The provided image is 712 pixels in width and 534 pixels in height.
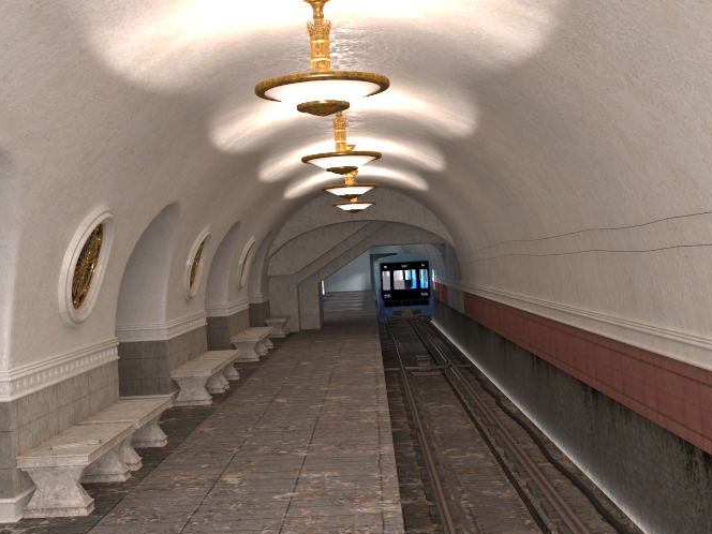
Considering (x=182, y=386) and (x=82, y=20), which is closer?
(x=82, y=20)

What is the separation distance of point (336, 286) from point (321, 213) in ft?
125

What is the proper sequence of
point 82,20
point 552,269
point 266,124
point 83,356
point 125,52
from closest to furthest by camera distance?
point 82,20, point 125,52, point 83,356, point 266,124, point 552,269

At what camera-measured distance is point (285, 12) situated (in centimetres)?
754

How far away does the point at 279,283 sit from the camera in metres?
27.9

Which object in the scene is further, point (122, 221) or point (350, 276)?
point (350, 276)

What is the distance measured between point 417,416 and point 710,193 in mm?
10718

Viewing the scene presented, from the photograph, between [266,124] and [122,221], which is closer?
[122,221]

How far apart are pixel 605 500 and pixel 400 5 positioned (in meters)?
6.82

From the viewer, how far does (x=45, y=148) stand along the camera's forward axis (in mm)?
7094

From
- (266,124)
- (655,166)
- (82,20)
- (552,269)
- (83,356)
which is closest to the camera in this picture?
(82,20)

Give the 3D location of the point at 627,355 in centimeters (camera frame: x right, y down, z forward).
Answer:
(279, 90, 993)

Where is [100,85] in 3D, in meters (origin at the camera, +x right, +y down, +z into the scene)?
(-1.93, -1.37, 7.07)

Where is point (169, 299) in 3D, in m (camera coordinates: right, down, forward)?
(-2.75, 0.48, 13.98)

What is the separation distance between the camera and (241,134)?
12.1m

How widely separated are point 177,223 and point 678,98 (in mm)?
8375

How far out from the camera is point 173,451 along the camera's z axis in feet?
34.1

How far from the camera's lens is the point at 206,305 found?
19.7m

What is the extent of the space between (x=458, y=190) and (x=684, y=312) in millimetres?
10314

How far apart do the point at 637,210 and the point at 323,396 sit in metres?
6.87

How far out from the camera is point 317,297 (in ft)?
94.3

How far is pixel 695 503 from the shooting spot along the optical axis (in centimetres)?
843

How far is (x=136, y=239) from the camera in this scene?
1122cm
